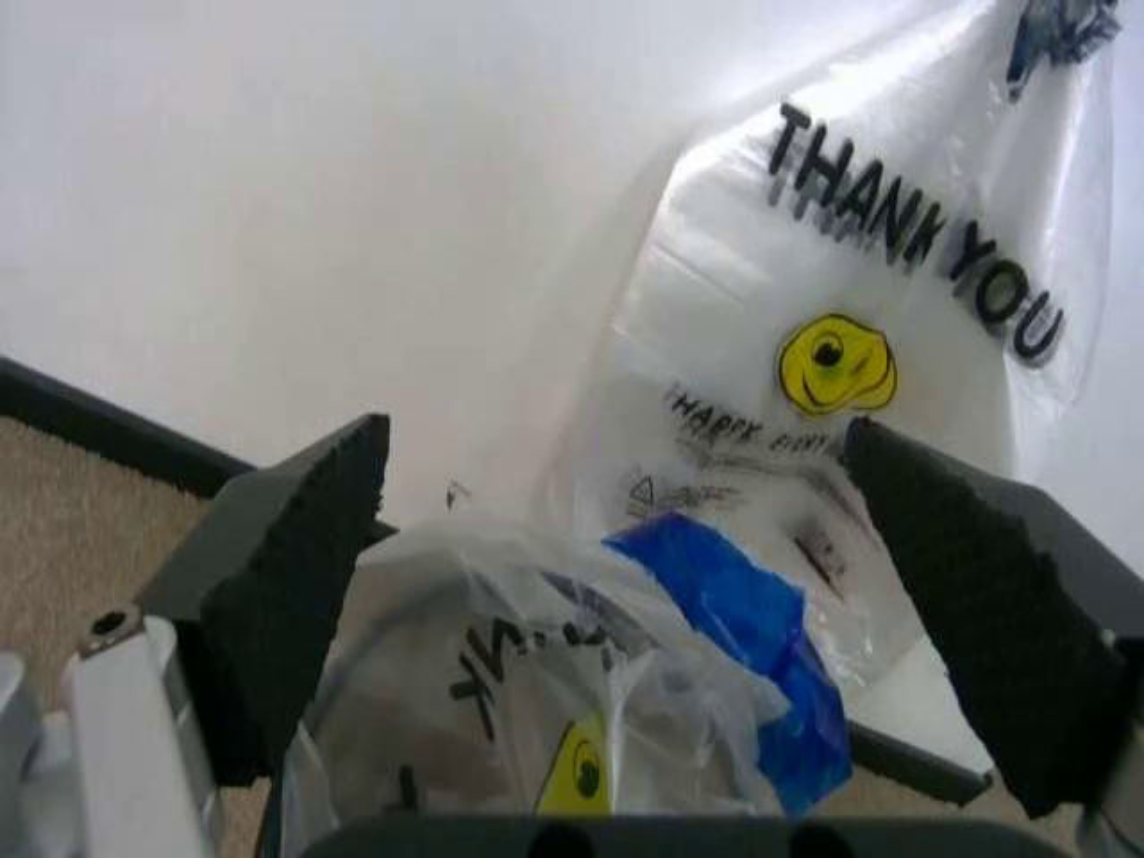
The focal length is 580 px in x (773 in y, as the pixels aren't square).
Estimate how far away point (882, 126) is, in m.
0.321
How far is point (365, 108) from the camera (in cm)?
36.0
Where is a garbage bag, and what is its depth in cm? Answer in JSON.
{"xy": [860, 356], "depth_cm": 39.0}
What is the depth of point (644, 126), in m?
0.356
